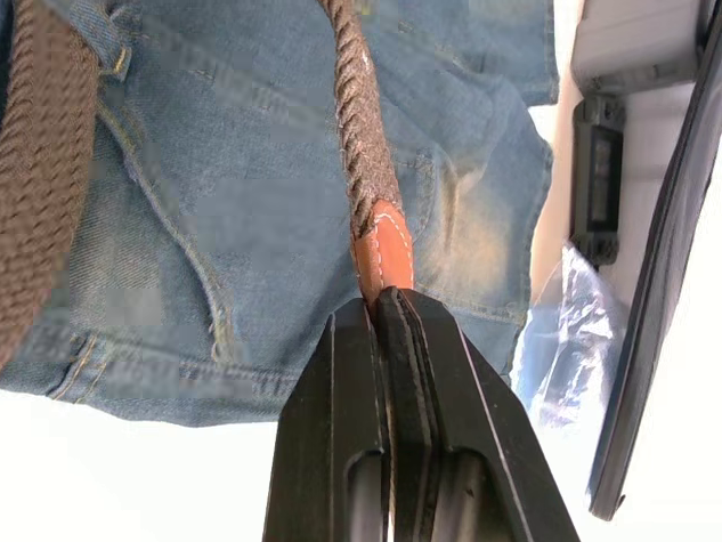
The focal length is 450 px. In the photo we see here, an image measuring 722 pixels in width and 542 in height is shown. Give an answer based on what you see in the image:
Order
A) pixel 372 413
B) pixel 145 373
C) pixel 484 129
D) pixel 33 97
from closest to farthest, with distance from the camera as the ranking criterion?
pixel 372 413
pixel 33 97
pixel 145 373
pixel 484 129

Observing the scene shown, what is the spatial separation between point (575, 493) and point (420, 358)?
0.496 metres

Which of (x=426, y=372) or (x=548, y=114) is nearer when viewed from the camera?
(x=426, y=372)

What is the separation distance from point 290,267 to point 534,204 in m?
0.319

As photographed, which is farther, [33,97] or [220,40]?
[220,40]

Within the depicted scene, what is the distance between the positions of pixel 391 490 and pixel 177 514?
218 mm

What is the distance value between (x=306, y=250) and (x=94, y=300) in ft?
0.376

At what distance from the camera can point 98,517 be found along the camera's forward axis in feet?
0.678

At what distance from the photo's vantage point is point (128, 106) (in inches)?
7.28

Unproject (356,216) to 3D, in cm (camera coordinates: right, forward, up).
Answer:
(-0.1, 10.2, 1.2)

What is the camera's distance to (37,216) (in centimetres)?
15.0

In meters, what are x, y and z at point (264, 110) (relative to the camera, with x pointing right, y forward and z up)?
(-0.051, 0.235, 0.084)

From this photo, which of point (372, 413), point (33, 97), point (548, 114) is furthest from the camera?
point (548, 114)

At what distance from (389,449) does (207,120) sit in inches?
7.81

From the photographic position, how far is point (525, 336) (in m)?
0.462

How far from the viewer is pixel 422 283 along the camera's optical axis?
0.336m

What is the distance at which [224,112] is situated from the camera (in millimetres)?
220

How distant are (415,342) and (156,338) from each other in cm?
17.4

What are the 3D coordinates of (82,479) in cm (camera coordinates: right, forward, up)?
(-12.6, 20.2, -9.4)

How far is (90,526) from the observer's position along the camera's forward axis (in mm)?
205

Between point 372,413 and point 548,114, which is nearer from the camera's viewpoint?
point 372,413

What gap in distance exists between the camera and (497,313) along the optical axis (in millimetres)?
431

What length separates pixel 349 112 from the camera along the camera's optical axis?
4.24 inches
